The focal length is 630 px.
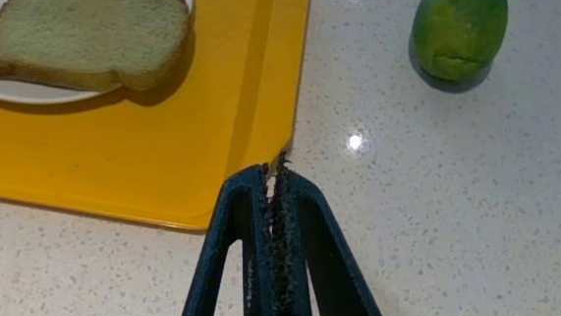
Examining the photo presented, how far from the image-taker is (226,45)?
48.0 centimetres

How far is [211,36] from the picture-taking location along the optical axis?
0.483 metres

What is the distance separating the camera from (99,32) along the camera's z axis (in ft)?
1.407

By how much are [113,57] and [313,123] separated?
0.144m

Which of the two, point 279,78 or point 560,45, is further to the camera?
point 560,45

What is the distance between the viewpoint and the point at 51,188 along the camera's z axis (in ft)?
1.291

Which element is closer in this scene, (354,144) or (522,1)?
(354,144)

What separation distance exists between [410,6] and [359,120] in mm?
126

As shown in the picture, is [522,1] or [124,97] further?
[522,1]

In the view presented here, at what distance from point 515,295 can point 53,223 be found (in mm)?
292

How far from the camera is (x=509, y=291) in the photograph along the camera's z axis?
0.402 meters

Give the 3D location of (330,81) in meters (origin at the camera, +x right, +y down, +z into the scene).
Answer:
(0.034, -0.054, 0.473)

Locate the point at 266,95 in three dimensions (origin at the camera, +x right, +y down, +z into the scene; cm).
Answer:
(-1.1, -4.0, 42.3)

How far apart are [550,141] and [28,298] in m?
0.372

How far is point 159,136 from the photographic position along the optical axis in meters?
0.427

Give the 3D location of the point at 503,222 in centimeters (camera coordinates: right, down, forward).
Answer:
(14.4, 4.4, 42.9)

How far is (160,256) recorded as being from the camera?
14.93 inches

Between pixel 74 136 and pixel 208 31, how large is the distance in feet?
0.441

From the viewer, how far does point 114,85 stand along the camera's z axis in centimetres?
41.5

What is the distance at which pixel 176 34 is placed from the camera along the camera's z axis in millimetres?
431

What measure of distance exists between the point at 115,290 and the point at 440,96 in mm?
272
